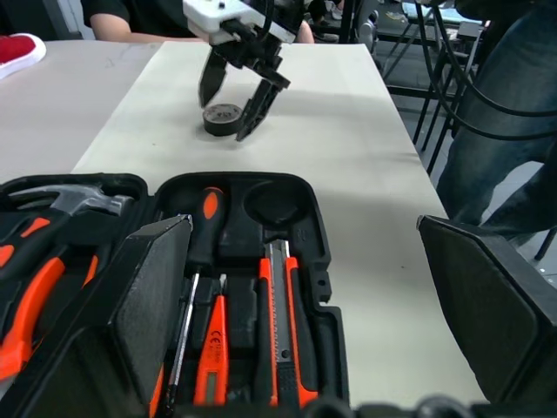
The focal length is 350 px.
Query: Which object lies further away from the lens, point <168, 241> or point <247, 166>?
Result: Point <247, 166> is the more distant one.
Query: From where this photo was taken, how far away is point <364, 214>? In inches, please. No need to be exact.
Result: 12 inches or so.
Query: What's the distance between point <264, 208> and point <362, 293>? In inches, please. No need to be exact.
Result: Around 4 inches, point to point.
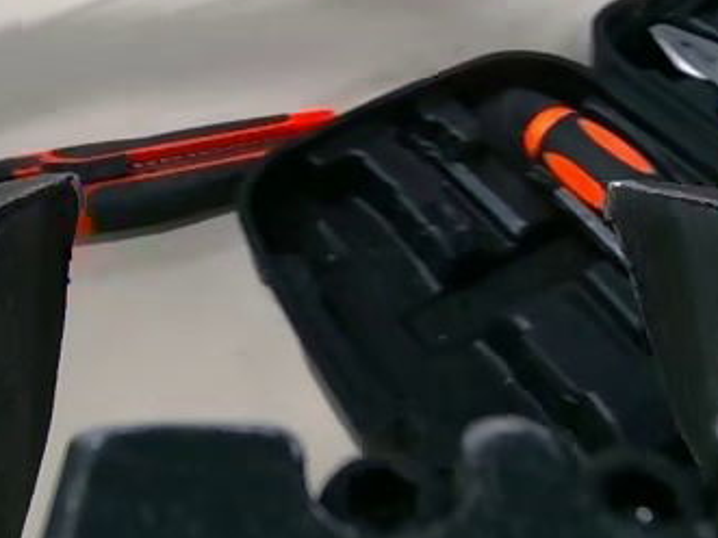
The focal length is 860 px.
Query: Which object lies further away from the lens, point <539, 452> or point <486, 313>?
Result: Point <486, 313> is the more distant one.
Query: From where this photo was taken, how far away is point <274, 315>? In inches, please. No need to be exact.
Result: 10 inches or so.
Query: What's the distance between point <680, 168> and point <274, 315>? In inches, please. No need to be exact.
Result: Around 5 inches, point to point.
